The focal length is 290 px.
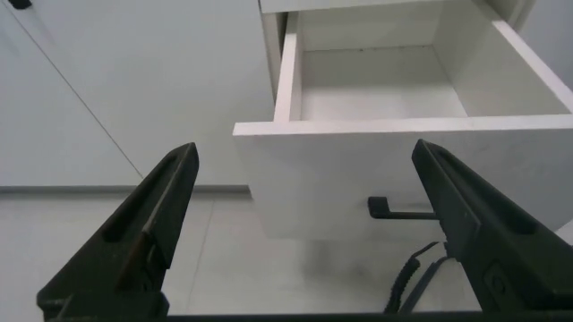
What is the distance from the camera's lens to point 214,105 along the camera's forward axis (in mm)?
564

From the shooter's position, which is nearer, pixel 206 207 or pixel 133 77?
pixel 133 77

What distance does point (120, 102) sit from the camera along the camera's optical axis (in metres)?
0.569

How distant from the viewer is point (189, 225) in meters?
0.821

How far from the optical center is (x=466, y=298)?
0.645m

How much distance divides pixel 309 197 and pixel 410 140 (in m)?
0.122

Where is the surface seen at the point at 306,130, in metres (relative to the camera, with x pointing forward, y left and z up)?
(0.249, -0.019, 0.029)

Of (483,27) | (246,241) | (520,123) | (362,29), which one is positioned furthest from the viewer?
(246,241)

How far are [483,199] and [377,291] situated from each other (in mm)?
656

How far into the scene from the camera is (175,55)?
19.16 inches

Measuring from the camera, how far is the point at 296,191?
12.29 inches

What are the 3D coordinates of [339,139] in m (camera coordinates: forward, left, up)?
(0.250, -0.048, 0.021)

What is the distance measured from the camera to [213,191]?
87.3 centimetres

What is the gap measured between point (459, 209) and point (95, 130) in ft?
2.347

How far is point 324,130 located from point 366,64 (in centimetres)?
43.1

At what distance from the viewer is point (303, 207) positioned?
1.106 feet

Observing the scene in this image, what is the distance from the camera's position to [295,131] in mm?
249

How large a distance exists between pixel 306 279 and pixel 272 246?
0.396 ft

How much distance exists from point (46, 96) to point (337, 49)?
1.966ft

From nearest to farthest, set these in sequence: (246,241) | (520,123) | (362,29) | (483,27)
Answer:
(520,123) < (483,27) < (362,29) < (246,241)

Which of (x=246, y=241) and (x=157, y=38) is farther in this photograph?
(x=246, y=241)

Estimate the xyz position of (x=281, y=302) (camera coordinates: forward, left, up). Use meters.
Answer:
(0.672, 0.005, -0.317)

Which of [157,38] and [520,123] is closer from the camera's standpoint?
[520,123]
